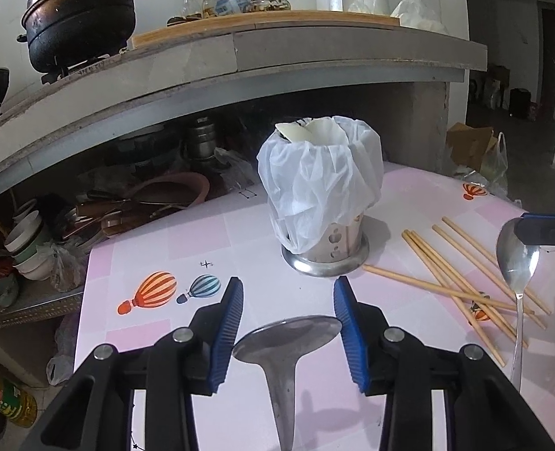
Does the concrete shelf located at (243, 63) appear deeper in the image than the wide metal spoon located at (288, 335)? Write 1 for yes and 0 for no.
1
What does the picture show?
A black gripper is over a pale table with metal spoons, scattered chopsticks and a holder lined with a white plastic bag, beneath a curved grey shelf.
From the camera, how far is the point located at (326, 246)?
~31.5 centimetres.
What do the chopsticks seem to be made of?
They seem to be made of wood or bamboo.
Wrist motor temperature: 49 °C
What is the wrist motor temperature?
The wrist motor temperature is 49 °C.
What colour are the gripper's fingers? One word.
Black
